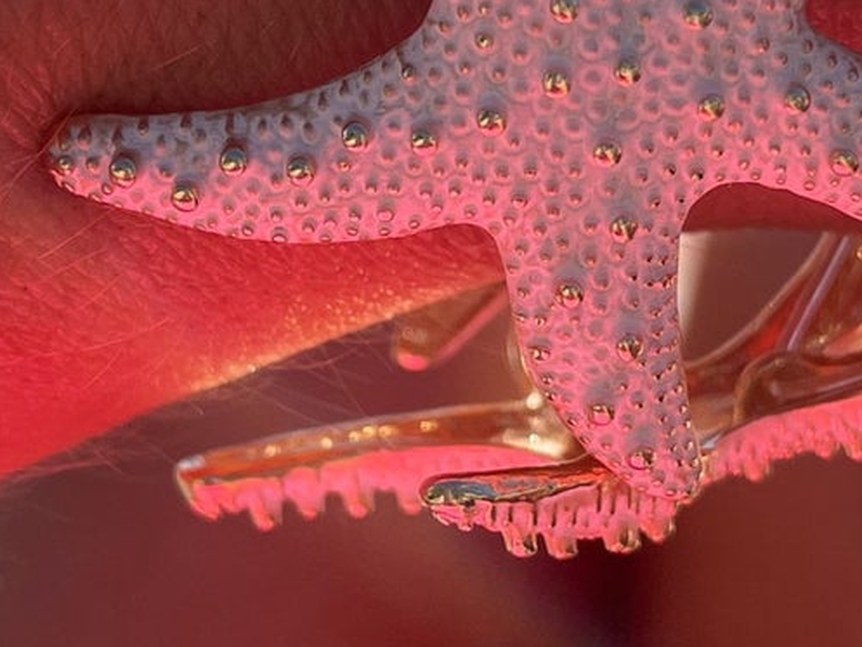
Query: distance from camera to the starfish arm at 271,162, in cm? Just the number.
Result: 13
